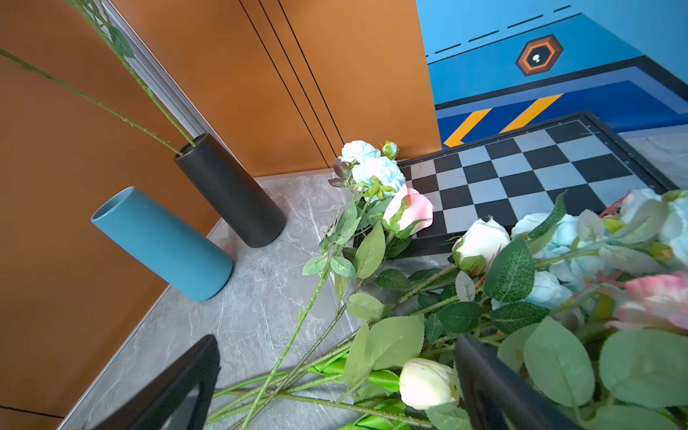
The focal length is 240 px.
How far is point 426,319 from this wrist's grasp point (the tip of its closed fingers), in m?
0.18

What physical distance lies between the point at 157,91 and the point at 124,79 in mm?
63

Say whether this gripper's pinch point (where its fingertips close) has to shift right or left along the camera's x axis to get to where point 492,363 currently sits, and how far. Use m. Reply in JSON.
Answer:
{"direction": "right", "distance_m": 0.049}

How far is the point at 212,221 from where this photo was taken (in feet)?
2.40

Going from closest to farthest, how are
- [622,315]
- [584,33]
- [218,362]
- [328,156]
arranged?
[218,362] < [622,315] < [584,33] < [328,156]

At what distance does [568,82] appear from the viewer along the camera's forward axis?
325 millimetres

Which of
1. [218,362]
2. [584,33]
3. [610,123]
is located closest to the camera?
[218,362]

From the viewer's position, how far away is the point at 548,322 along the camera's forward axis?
0.463 ft

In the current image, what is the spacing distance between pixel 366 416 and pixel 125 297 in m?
0.61

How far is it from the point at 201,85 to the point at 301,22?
0.33 metres

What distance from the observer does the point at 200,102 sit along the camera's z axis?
0.64 meters

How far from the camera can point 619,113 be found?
1.072 ft

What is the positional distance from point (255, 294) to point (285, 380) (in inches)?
6.75

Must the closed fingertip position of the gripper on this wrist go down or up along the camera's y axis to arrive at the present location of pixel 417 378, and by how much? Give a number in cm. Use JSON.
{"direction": "down", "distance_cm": 7.6}

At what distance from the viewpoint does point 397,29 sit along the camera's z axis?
0.36m

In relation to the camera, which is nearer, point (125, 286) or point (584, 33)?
point (584, 33)

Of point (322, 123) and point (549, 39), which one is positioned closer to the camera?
point (549, 39)

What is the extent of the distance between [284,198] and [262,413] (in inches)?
15.52

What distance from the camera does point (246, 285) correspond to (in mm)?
443

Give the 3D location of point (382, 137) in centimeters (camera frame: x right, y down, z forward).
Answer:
(9.5, -13.9, 49.9)

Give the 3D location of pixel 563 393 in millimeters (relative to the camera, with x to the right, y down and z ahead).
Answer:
(126, 96, 134)

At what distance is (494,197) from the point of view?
292 mm

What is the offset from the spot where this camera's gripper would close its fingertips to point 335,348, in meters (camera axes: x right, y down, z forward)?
(-0.002, 0.101, 0.187)

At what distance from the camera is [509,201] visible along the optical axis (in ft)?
0.92

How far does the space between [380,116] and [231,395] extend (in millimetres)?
477

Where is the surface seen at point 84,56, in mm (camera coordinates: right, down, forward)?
(-532, -302, 508)

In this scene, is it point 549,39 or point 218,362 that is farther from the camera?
point 549,39
